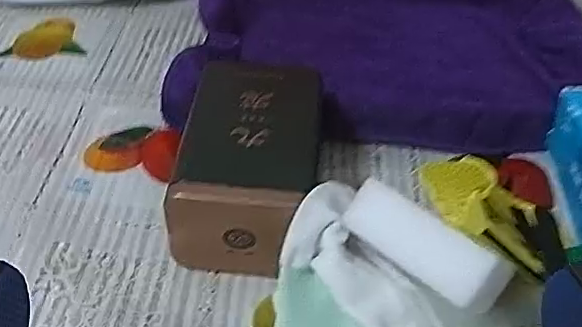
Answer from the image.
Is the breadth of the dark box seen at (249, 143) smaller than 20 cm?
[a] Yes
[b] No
a
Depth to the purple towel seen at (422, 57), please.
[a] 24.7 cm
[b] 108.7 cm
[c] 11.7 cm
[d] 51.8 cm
d
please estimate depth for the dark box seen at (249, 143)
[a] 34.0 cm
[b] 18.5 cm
a
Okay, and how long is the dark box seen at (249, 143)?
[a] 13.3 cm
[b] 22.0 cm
a
